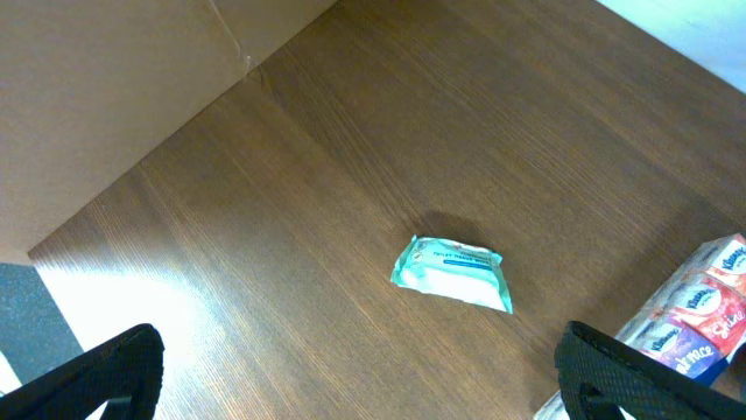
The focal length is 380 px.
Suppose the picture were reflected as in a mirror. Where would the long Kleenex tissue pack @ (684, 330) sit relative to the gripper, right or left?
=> left
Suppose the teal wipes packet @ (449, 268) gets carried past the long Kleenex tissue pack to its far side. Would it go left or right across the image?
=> right
